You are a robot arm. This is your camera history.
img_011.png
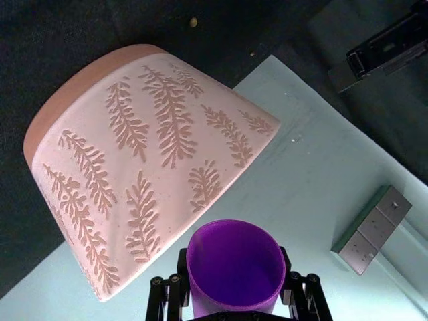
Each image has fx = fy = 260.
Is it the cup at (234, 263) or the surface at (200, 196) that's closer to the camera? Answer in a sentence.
Comparing the cup at (234, 263) with the surface at (200, 196), the nearer to the camera is the surface at (200, 196).

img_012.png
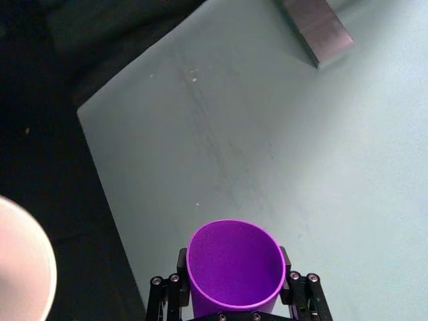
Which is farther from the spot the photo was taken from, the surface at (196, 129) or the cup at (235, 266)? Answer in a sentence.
Of the two, the surface at (196, 129) and the cup at (235, 266), the farther is the surface at (196, 129).

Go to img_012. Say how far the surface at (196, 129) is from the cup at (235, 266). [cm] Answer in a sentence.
A string stretched from the surface at (196, 129) to the cup at (235, 266) would measure 60.3 cm.

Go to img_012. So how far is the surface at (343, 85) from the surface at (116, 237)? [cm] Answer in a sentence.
The surface at (343, 85) and the surface at (116, 237) sit about 61.2 cm from each other.

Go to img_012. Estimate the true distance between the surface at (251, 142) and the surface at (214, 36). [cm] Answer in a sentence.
The estimated distance from the surface at (214, 36) to the surface at (251, 142) is 33.1 cm.

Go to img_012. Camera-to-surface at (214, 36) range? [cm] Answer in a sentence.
The depth of the surface at (214, 36) is 75.8 cm.

